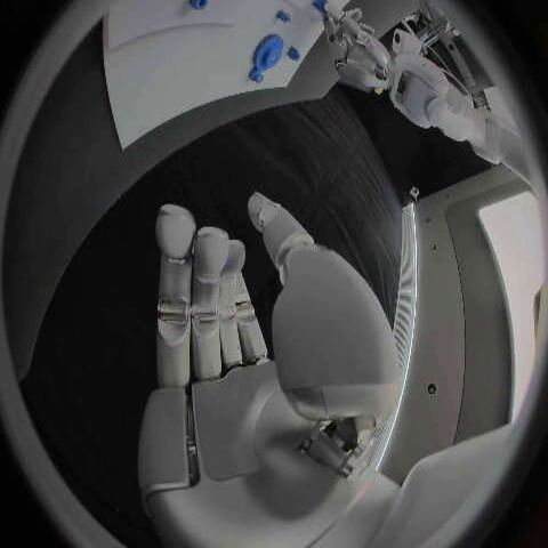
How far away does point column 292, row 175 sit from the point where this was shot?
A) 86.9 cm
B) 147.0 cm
A) 86.9 cm

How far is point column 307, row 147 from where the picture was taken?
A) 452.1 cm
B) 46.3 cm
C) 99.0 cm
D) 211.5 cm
C) 99.0 cm

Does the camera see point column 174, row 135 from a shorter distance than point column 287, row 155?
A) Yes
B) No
A) Yes

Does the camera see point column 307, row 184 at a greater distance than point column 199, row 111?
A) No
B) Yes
B) Yes

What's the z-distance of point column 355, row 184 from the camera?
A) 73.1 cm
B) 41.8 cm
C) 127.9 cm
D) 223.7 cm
C) 127.9 cm

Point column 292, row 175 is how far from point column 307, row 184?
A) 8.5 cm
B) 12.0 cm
B) 12.0 cm

